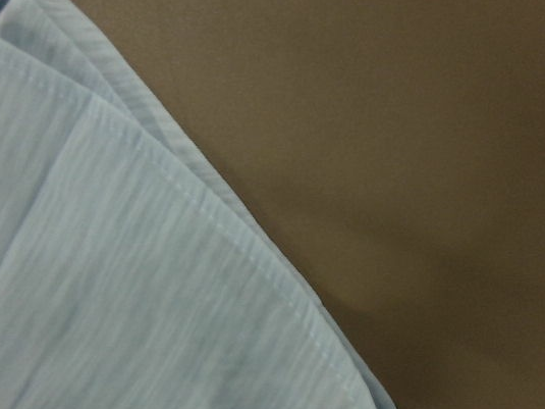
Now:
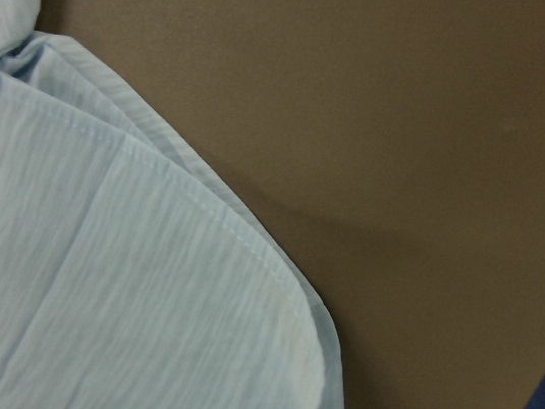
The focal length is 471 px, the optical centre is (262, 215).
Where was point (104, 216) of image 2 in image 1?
[62, 185]
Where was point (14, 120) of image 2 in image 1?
out of view
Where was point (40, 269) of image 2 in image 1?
out of view
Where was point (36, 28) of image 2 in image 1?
out of view
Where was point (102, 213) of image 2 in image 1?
[60, 181]
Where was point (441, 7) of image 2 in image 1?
out of view
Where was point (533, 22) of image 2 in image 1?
out of view
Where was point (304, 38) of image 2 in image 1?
out of view
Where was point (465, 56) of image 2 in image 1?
out of view
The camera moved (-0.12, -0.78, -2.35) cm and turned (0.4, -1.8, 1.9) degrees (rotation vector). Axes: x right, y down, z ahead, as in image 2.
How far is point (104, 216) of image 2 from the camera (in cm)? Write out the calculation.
Same point in image 1: (62, 185)
Lens distortion: small
Without the rotation = (62, 185) rotated by (-0.4, 1.8, -1.9) degrees = (78, 195)
Shift in x = 78 - 104 = -26 px
Pixels from centre = 78 - 262 = -184 px
Depth = (focal length * move right - pixels from centre * move ahead) / shift = (471 * (-0.12) - (-184) * (-2.35)) / (-26) = (-56.52 - 432.4) / (-26) = -488.92 / (-26) = 18.8 cm
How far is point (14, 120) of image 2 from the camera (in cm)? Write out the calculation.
Same point in image 1: out of view, so can't triangulate
Depth ≈ 19.6 cm
